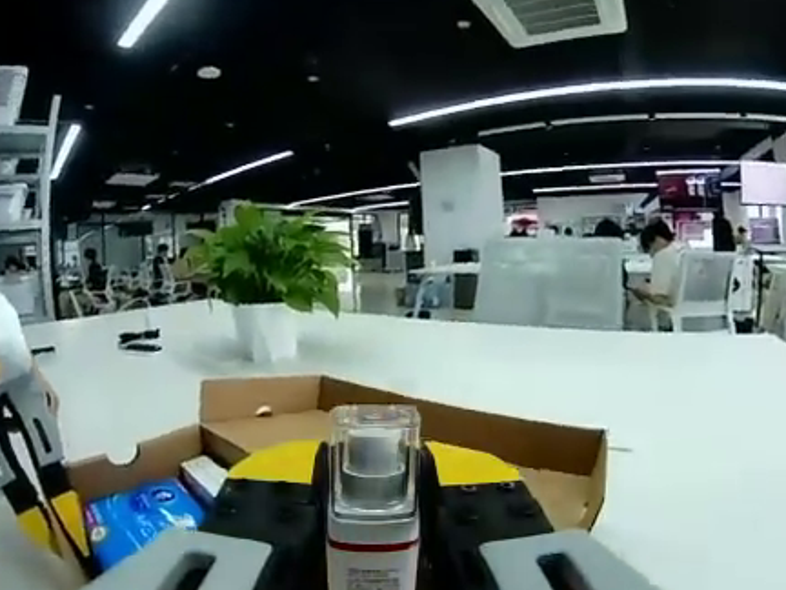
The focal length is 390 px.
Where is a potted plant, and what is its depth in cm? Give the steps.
Position in the image: (270, 263)
Opposite edges: (230, 303), (332, 236)
Span in the image = √((332 - 230)² + (303 - 236)²) = 122 px
Physical span ≈ 25.6 cm
Distance = focal length × physical span / span in the image = 390 × 25.6 / 122 = 81.8 cm
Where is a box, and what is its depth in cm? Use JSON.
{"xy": [246, 414], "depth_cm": 33.2}
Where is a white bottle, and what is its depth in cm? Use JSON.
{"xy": [372, 527], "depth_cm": 9.1}
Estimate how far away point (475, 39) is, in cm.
256.8
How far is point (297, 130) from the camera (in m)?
4.498
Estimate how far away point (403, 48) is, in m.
2.787
